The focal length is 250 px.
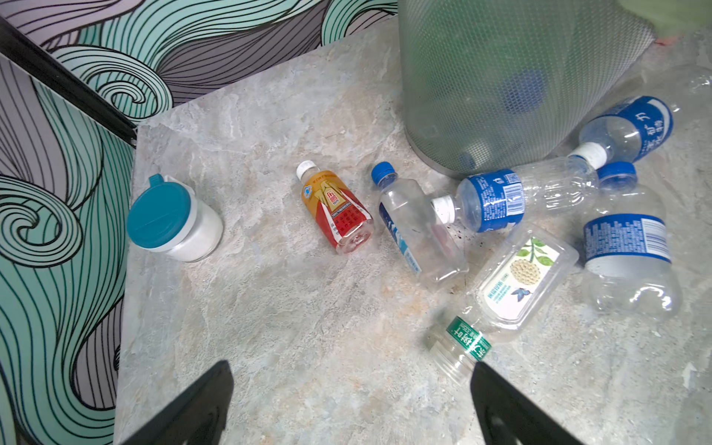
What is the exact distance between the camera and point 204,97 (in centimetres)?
50.1

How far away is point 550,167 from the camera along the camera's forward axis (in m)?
0.27

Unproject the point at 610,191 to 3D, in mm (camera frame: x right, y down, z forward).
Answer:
(283, -39, 272)

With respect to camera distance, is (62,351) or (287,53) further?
(287,53)

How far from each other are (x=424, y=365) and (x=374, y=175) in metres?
0.22

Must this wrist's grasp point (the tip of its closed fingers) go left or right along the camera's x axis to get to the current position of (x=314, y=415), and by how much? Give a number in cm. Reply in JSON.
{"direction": "left", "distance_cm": 4.0}

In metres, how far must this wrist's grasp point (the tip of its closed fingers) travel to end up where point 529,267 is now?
0.22

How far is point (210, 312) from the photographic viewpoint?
340 mm

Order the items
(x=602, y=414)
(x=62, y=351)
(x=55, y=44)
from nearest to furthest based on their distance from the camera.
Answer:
(x=602, y=414) → (x=62, y=351) → (x=55, y=44)

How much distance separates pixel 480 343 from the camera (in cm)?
23.6

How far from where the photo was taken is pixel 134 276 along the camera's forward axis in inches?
15.04

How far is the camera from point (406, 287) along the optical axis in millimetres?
306

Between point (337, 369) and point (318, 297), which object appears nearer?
point (337, 369)

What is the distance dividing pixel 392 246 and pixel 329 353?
0.14 m

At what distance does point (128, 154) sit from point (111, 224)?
6.88 inches

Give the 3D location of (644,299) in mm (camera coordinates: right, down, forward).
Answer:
(306, 68, 259)

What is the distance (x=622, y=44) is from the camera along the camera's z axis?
17.3 centimetres

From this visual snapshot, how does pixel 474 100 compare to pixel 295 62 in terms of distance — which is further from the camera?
pixel 295 62

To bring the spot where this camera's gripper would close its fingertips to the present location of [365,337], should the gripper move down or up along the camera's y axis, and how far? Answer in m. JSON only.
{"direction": "down", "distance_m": 0.068}

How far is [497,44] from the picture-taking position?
189 mm

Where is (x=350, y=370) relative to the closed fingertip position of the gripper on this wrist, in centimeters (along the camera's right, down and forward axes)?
(0.1, 9.9, 19.1)

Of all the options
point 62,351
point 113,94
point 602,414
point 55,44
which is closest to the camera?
point 602,414

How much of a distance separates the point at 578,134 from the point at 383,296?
333 millimetres

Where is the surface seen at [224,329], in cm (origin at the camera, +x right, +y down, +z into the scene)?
(-16.6, 12.2, 32.8)

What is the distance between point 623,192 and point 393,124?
28.6 cm

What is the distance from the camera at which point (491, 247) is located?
0.30 meters

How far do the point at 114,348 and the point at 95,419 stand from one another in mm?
87
